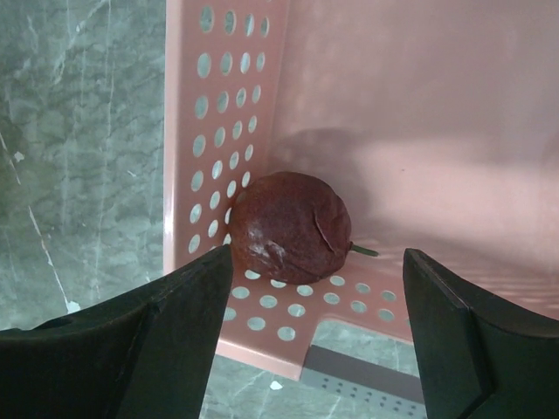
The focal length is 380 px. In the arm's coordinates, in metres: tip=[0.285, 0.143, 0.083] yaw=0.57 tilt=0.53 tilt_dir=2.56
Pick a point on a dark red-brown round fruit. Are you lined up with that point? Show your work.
Dark red-brown round fruit: at (291, 222)
Where the gripper would land: (339, 217)
Offset right in the picture ≈ -0.019 m
Offset up in the picture ≈ 0.002 m
Picture right, in the arm's axes = (cos(yaw), sin(yaw)) = (cos(0.57), sin(0.57)) = (0.842, 0.540)
Picture up, in the arm's axes = (-sin(yaw), cos(yaw)) = (-0.540, 0.842)
Move = offset right × picture right + offset up × picture up = -0.019 × (0.842, 0.540) + 0.002 × (-0.540, 0.842) = (-0.017, -0.009) m
New position = tip + move = (0.285, 0.143) + (-0.017, -0.009) = (0.268, 0.134) m
Length of the move = √((-0.017)² + (-0.009)²) = 0.019 m
Lined up (within 0.02 m)? 0.019 < 0.02, so yes
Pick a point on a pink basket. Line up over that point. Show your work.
Pink basket: at (488, 117)
Where the gripper would land: (339, 217)
Offset right in the picture ≈ 0.067 m
Offset up in the picture ≈ 0.045 m
Picture right, in the arm's axes = (cos(yaw), sin(yaw)) = (cos(0.57), sin(0.57)) = (0.842, 0.540)
Picture up, in the arm's axes = (-sin(yaw), cos(yaw)) = (-0.540, 0.842)
Move = offset right × picture right + offset up × picture up = 0.067 × (0.842, 0.540) + 0.045 × (-0.540, 0.842) = (0.032, 0.074) m
New position = tip + move = (0.285, 0.143) + (0.032, 0.074) = (0.317, 0.217) m
Length of the move = √(0.032² + 0.074²) = 0.081 m
Lined up before moving (within 0.02 m)? 0.081 ≥ 0.02, so no
